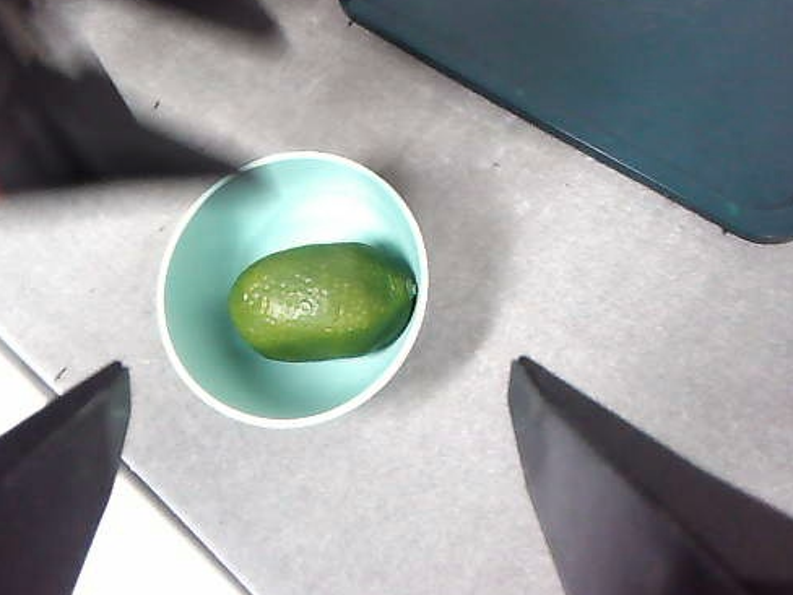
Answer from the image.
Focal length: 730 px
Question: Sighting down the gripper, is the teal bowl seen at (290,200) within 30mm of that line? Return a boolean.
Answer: false

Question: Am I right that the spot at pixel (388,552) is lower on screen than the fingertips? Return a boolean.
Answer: true

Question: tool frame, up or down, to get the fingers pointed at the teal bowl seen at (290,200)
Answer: down

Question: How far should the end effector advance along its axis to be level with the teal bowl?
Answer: ~235mm

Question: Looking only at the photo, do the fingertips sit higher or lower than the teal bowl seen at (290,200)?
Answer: lower

